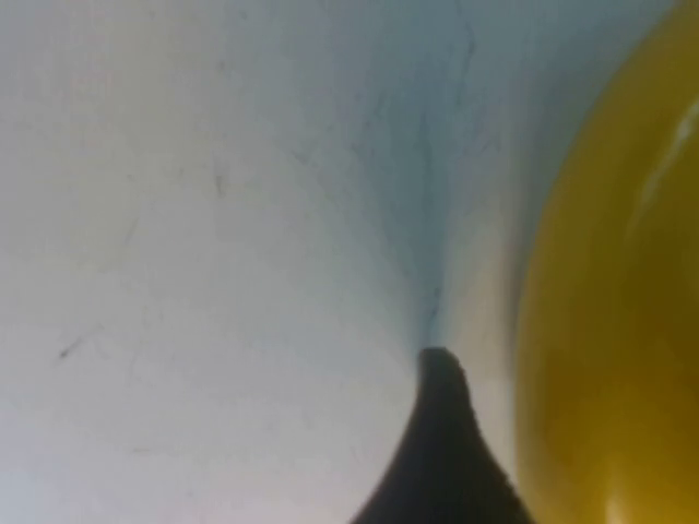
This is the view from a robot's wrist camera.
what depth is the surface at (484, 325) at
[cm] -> 14.0
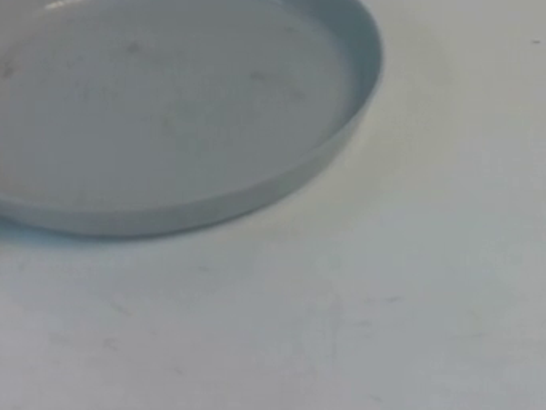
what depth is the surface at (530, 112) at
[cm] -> 36.7
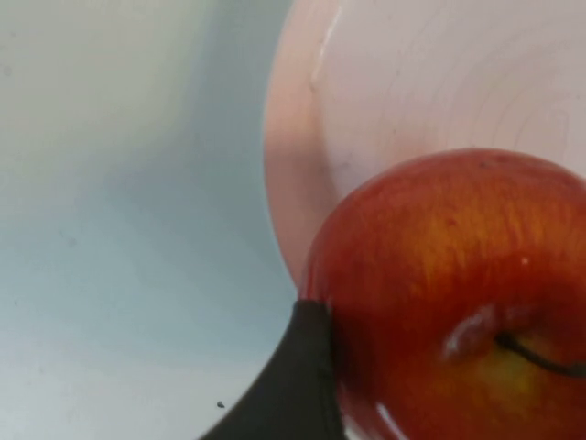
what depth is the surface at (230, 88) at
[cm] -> 18.8
